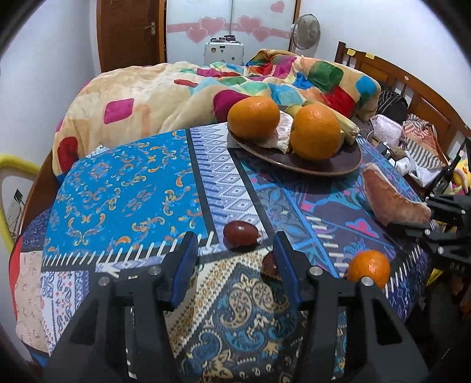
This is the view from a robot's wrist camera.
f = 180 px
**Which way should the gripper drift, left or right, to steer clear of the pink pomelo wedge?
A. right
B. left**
B

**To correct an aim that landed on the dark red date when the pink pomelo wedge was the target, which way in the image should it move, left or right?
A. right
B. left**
A

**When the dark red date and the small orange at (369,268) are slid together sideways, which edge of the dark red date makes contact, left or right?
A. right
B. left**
A

